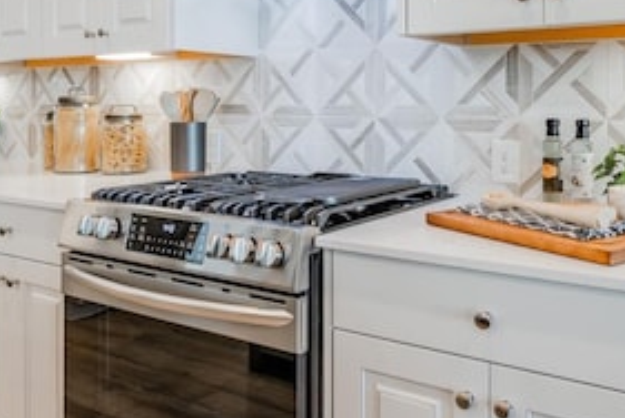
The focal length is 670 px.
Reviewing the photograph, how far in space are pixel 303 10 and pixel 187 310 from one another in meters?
1.08

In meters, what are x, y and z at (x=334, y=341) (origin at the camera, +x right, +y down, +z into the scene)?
(0.05, 0.26, 1.40)

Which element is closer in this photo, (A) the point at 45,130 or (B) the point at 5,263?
(B) the point at 5,263

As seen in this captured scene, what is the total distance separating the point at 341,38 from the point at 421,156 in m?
0.47

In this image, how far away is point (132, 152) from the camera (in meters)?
2.56

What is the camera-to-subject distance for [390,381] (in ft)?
4.36

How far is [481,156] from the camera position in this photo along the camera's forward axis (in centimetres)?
182

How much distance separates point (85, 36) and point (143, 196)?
3.00 feet

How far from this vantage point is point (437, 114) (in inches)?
74.6

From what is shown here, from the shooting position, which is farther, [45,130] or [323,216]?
[45,130]

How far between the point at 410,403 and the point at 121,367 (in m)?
0.80

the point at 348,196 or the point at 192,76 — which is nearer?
the point at 348,196

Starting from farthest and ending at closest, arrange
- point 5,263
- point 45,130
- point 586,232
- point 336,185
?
point 45,130 > point 5,263 > point 336,185 > point 586,232

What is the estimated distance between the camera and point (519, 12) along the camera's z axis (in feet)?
4.55

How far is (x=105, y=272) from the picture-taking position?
177 centimetres

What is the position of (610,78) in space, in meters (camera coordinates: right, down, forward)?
(0.76, -0.33, 1.58)

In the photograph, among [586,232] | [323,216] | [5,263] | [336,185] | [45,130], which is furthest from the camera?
[45,130]

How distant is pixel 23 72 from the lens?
3.20 meters

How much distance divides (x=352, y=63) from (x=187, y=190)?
661 mm

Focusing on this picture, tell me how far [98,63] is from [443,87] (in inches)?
61.4

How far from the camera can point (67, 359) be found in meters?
1.91

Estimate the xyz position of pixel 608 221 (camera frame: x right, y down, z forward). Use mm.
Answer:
(565, 23, 1217)

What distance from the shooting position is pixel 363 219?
1.52 meters
